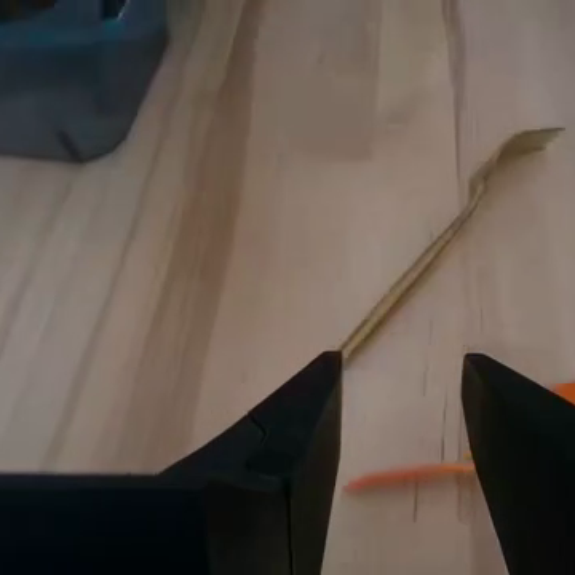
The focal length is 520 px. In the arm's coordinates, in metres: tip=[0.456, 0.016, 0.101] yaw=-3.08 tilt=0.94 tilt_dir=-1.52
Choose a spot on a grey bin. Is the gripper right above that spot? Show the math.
Grey bin: at (35, 96)
Spot straight below the gripper: (386, 495)
Error right in the image ≈ -0.188 m
Error up in the image ≈ 0.197 m
Image right, in the arm's axes = (cos(yaw), sin(yaw)) = (cos(-3.08), sin(-3.08)) = (-0.998, -0.062)
Image up, in the arm's axes = (-sin(yaw), cos(yaw)) = (0.062, -0.998)
Move = error right × image right + error up × image up = -0.188 × (-0.998, -0.062) + 0.197 × (0.062, -0.998) = (0.200, -0.185) m
Target = tip + move = (0.456, 0.016) + (0.200, -0.185) = (0.656, -0.169) m
Length of the move = √(0.200² + (-0.185)²) = 0.272 m
Lined up (within 0.02 m)? 0.272 ≥ 0.02, so no
